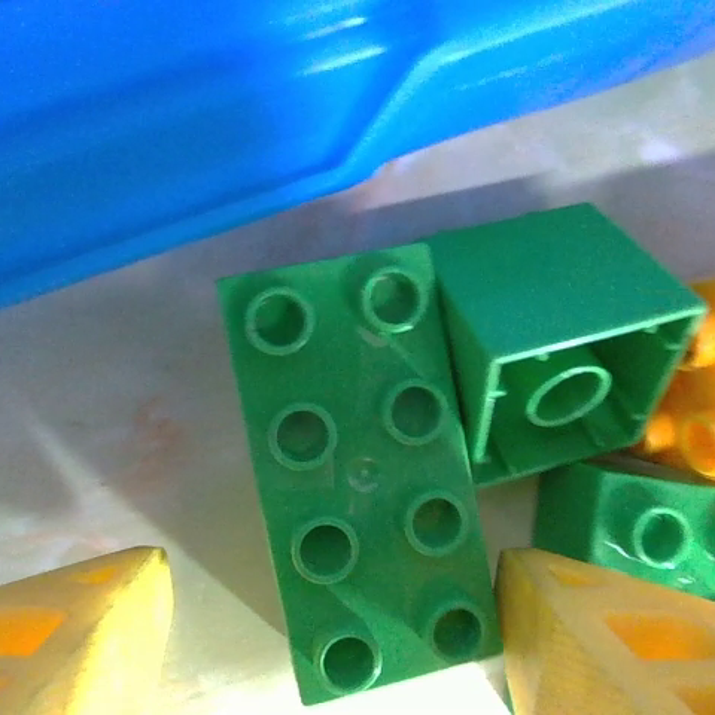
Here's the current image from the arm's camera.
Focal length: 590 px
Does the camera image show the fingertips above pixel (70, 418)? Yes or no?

No

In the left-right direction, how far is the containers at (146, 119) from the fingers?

Left 1.5 centimeters

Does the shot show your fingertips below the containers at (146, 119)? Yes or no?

Yes

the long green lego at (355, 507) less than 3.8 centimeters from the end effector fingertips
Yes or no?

Yes

